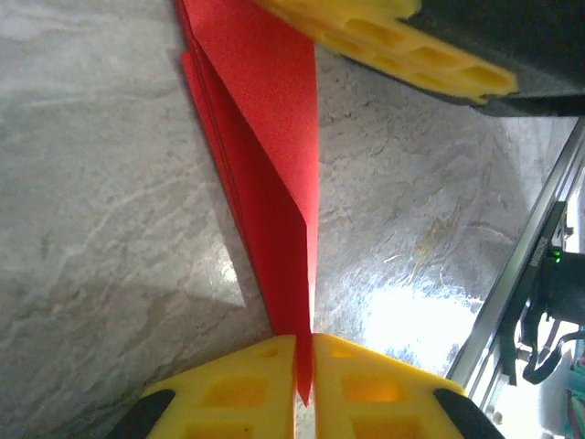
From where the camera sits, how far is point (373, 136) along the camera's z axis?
0.393 ft

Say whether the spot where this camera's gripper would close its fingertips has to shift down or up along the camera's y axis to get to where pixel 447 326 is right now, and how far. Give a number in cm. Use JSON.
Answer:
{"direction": "down", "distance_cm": 2.1}

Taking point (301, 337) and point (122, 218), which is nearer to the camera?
point (122, 218)

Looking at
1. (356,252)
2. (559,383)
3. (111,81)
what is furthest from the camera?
(559,383)

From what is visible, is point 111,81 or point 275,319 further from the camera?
point 275,319

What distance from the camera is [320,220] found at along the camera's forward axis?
0.342 feet

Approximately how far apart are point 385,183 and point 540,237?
0.288m

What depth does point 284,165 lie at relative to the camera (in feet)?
0.286

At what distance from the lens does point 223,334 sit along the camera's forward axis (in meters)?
0.083

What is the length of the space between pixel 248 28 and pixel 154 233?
47mm

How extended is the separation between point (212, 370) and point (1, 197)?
0.154 feet

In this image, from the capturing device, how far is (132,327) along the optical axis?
2.67 inches

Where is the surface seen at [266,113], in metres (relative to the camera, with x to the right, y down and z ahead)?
(-0.007, -0.024, 0.082)

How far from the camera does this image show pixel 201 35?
0.069m

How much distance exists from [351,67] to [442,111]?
6.8cm

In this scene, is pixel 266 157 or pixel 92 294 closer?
pixel 92 294

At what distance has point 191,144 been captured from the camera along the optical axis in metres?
0.073

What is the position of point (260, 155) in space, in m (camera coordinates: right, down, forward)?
(-0.008, -0.015, 0.082)

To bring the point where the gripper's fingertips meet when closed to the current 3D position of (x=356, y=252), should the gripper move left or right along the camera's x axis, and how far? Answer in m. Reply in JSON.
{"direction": "right", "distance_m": 0.018}

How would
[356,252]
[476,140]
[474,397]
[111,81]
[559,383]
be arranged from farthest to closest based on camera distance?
[559,383] > [474,397] > [476,140] > [356,252] > [111,81]

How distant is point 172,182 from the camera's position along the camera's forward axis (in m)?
0.071

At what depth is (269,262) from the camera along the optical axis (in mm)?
89

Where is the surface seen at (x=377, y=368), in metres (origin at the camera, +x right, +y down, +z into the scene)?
(0.016, 0.030, 0.072)

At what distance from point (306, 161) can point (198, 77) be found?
3.4cm

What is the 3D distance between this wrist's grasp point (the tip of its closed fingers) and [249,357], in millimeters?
21

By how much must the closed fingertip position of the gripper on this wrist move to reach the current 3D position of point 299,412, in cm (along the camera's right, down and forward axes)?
(-0.1, 2.2, 1.3)

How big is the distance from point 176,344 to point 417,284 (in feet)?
0.365
